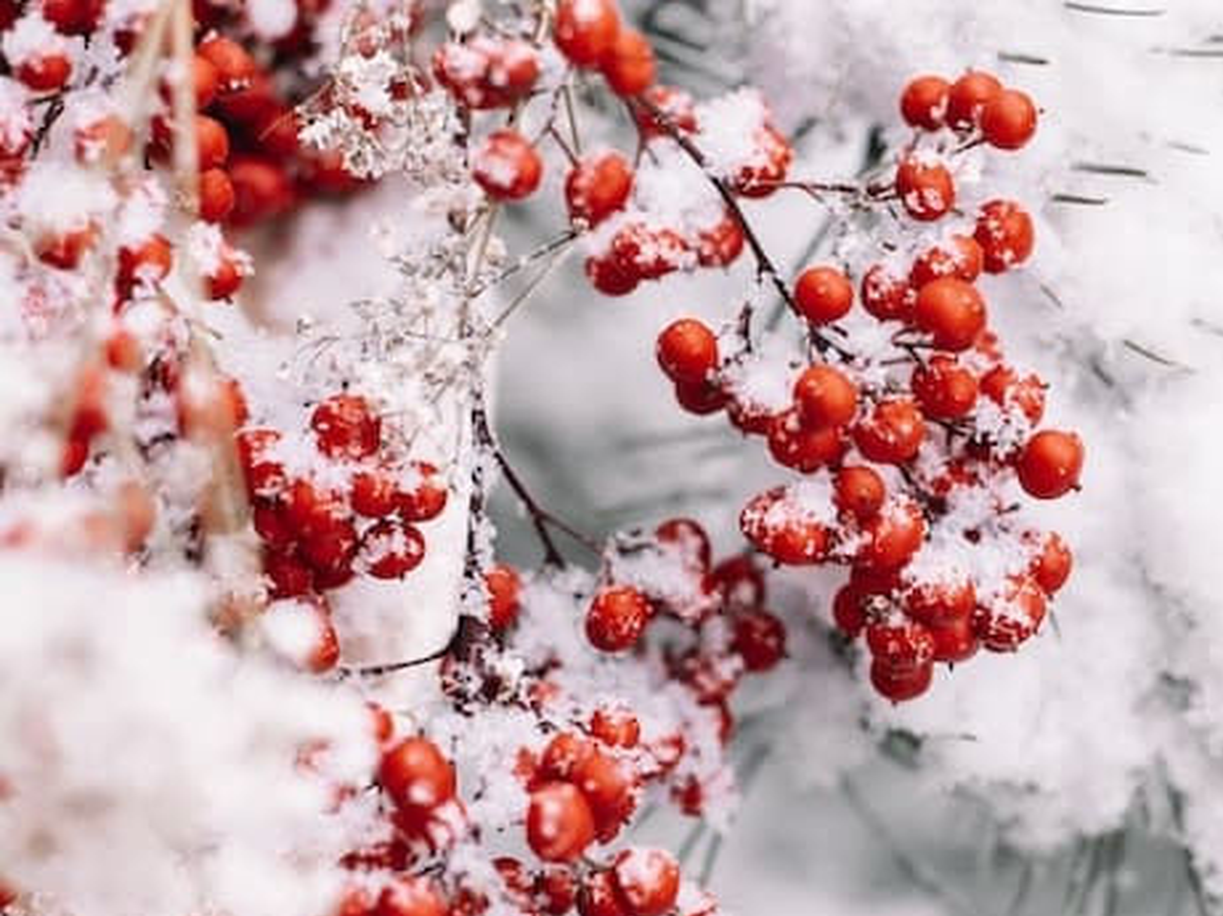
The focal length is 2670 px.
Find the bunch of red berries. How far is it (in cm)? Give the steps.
Position in the image: (905, 412)
Endpoints: (900, 699), (911, 83)
Size in pixels = √((911 − 900)² + (699 − 83)²) = 616 px
Real size ≈ 8.0 cm
Depth = focal length × real size / size in pixels = 2670 × 8.0 / 616 = 34.7 cm
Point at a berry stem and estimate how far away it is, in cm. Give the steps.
Position in the image: (725, 197)
Endpoints: (645, 99), (799, 311)
Size in pixels = √((799 − 645)² + (311 − 99)²) = 262 px
Real size ≈ 3.4 cm
Depth = focal length × real size / size in pixels = 2670 × 3.4 / 262 = 34.6 cm
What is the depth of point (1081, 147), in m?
0.393
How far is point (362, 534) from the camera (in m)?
0.339
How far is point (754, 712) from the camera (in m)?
0.438
